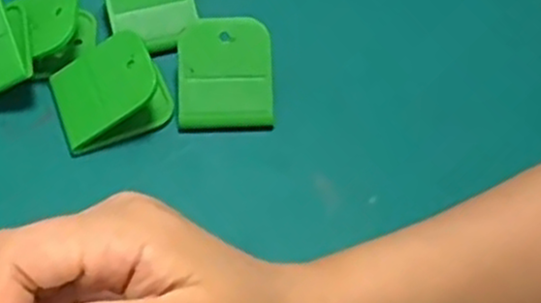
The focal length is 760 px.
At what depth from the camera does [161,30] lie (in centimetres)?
39.9

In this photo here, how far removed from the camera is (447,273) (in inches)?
10.88

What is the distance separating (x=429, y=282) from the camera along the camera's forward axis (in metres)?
0.28

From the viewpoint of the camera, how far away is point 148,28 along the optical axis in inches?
15.70

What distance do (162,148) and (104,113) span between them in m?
0.04

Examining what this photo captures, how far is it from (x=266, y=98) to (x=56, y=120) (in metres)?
0.11

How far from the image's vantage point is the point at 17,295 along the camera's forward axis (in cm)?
22.2

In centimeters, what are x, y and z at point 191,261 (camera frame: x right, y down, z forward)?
(-2.4, 3.3, 23.1)

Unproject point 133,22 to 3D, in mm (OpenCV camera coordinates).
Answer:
(-74, -69, 398)

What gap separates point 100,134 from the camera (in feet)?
1.19

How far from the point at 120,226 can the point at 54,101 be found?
0.17 metres

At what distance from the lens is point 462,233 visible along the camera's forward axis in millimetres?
281

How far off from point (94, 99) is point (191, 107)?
4.8 centimetres

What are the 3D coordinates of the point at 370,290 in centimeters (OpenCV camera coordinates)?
(3.4, 4.7, 26.7)

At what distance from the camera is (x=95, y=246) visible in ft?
0.73

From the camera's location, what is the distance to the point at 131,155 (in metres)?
0.38
